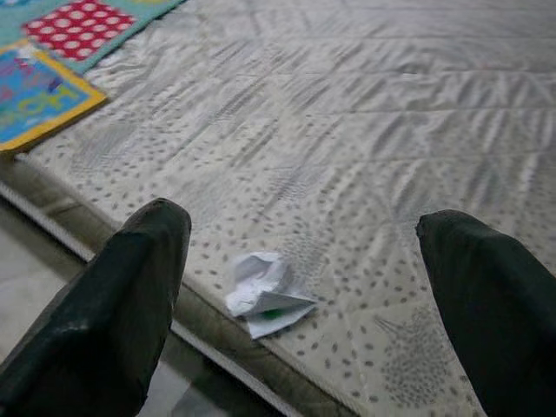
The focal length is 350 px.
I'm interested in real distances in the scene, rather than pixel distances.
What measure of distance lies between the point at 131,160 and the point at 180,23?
322 millimetres

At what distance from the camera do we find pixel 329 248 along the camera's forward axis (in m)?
0.434

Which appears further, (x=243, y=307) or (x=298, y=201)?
(x=298, y=201)

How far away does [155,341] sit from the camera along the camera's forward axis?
7.7cm

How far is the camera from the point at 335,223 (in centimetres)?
45.3

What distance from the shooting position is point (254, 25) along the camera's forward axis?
2.183ft

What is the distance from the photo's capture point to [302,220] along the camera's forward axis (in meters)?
0.451

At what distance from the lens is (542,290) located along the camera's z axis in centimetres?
6.2

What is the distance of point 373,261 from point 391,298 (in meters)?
0.048

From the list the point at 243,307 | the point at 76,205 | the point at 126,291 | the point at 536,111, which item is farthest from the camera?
the point at 536,111

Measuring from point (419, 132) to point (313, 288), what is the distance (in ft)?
1.031

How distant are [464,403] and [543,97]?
556 mm

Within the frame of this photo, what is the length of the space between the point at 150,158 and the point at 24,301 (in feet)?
1.881

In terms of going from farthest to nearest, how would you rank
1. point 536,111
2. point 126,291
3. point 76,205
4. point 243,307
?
point 536,111
point 76,205
point 243,307
point 126,291

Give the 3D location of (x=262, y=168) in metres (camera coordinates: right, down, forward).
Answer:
(-0.020, -0.052, 0.489)

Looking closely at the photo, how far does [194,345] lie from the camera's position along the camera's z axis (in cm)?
42.3

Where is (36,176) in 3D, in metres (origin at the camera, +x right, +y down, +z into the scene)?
(-0.313, -0.038, 0.461)

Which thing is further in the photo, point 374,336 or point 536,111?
point 536,111

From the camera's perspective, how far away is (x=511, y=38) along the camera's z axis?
2.363 ft

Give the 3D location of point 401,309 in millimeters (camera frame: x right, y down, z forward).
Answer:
(142, 118, 402)

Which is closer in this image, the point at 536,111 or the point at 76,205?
the point at 76,205

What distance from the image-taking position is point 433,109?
0.586m

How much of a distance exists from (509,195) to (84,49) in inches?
27.64
